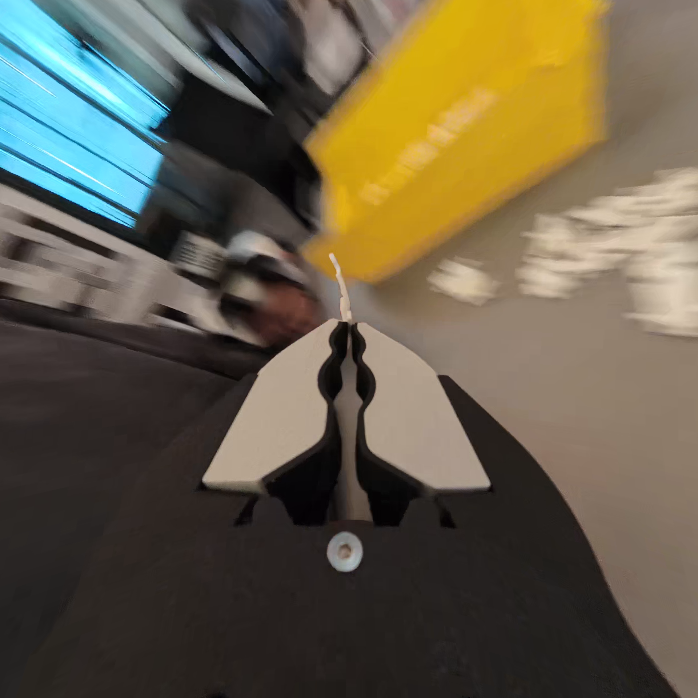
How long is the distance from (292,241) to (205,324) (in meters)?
2.217

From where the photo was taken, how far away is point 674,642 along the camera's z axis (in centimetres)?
15.1

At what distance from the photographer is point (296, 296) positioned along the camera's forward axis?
13.07 inches

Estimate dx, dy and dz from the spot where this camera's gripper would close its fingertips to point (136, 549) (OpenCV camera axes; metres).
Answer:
(-0.037, 0.046, -0.091)

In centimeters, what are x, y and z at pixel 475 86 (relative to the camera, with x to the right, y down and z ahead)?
(15.8, -32.8, 36.6)

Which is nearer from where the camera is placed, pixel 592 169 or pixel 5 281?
pixel 592 169

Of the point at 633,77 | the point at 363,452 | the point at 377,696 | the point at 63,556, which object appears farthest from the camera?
the point at 633,77

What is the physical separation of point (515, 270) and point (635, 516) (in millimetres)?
196

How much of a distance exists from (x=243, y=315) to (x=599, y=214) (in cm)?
32.4

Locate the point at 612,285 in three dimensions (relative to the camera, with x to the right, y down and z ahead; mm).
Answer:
(192, -47, 214)

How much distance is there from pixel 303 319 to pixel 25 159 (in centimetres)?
501.0

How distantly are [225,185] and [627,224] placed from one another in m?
4.722

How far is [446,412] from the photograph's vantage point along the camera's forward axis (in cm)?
8.2

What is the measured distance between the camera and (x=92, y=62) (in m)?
3.321

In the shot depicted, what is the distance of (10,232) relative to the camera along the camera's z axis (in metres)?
0.452

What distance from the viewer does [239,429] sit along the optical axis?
0.075 m

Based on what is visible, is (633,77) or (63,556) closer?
(63,556)

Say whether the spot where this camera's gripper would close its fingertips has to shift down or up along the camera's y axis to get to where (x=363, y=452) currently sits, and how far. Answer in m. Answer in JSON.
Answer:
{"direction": "down", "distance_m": 0.035}

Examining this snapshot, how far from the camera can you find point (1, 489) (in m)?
0.199

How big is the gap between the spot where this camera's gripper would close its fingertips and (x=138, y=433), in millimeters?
255

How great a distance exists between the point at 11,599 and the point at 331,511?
0.791 ft

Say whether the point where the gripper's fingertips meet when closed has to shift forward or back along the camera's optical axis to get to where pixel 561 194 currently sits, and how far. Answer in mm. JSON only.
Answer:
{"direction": "forward", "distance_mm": 117}

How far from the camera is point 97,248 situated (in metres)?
0.520

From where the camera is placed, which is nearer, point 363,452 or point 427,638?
point 427,638

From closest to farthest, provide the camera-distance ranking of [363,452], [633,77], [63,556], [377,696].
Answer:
[377,696] → [363,452] → [63,556] → [633,77]

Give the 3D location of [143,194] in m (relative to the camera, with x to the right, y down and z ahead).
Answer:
(-2.626, -1.980, 3.748)

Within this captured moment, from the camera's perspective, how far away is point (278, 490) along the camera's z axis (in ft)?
0.209
